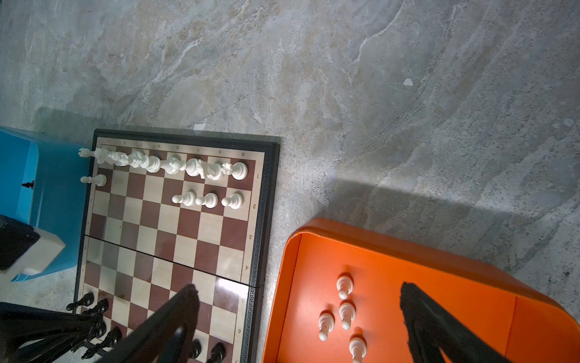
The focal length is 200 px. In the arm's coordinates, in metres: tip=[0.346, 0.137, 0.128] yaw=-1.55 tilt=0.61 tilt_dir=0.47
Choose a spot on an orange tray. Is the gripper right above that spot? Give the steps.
Orange tray: at (518, 320)
Going straight down, the gripper lands at: (329, 241)
Error right in the picture ≈ 0.146 m
Error up in the picture ≈ -0.048 m
Picture right, in the arm's axes = (cos(yaw), sin(yaw)) = (cos(-1.55), sin(-1.55)) = (0.021, -1.000)
Picture up, in the arm's axes = (-sin(yaw), cos(yaw)) = (1.000, 0.021)
Move = error right × picture right + error up × picture up = 0.146 × (0.021, -1.000) + (-0.048) × (1.000, 0.021) = (-0.045, -0.147) m
Target = tip + move = (0.346, 0.137) + (-0.045, -0.147) = (0.301, -0.010) m
Distance to move = √((-0.045)² + (-0.147)²) = 0.154 m
Lined up (within 0.02 m)? 0.154 ≥ 0.02, so no
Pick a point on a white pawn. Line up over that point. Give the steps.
White pawn: at (234, 201)
Going straight down, the gripper lands at: (329, 241)
Error right in the picture ≈ -0.097 m
Error up in the picture ≈ 0.038 m
Picture right, in the arm's axes = (cos(yaw), sin(yaw)) = (cos(-1.55), sin(-1.55)) = (0.021, -1.000)
Picture up, in the arm's axes = (-sin(yaw), cos(yaw)) = (1.000, 0.021)
Move = error right × picture right + error up × picture up = -0.097 × (0.021, -1.000) + 0.038 × (1.000, 0.021) = (0.036, 0.098) m
Target = tip + move = (0.346, 0.137) + (0.036, 0.098) = (0.382, 0.235) m
Distance to move = √(0.036² + 0.098²) = 0.104 m
Lined up before moving (within 0.02 m)? 0.104 ≥ 0.02, so no
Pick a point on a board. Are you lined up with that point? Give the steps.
Board: at (156, 245)
Going straight down, the gripper lands at: (329, 241)
Error right in the picture ≈ -0.216 m
Error up in the picture ≈ -0.015 m
Picture right, in the arm's axes = (cos(yaw), sin(yaw)) = (cos(-1.55), sin(-1.55)) = (0.021, -1.000)
Picture up, in the arm's axes = (-sin(yaw), cos(yaw)) = (1.000, 0.021)
Move = error right × picture right + error up × picture up = -0.216 × (0.021, -1.000) + (-0.015) × (1.000, 0.021) = (-0.020, 0.216) m
Target = tip + move = (0.346, 0.137) + (-0.020, 0.216) = (0.326, 0.353) m
Distance to move = √((-0.020)² + 0.216²) = 0.217 m
Lined up (within 0.02 m)? 0.217 ≥ 0.02, so no
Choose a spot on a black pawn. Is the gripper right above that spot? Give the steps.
Black pawn: at (87, 300)
Going straight down, the gripper lands at: (329, 241)
Error right in the picture ≈ -0.331 m
Error up in the picture ≈ -0.091 m
Picture right, in the arm's axes = (cos(yaw), sin(yaw)) = (cos(-1.55), sin(-1.55)) = (0.021, -1.000)
Picture up, in the arm's axes = (-sin(yaw), cos(yaw)) = (1.000, 0.021)
Move = error right × picture right + error up × picture up = -0.331 × (0.021, -1.000) + (-0.091) × (1.000, 0.021) = (-0.098, 0.329) m
Target = tip + move = (0.346, 0.137) + (-0.098, 0.329) = (0.248, 0.466) m
Distance to move = √((-0.098)² + 0.329²) = 0.343 m
Lined up (within 0.02 m)? 0.343 ≥ 0.02, so no
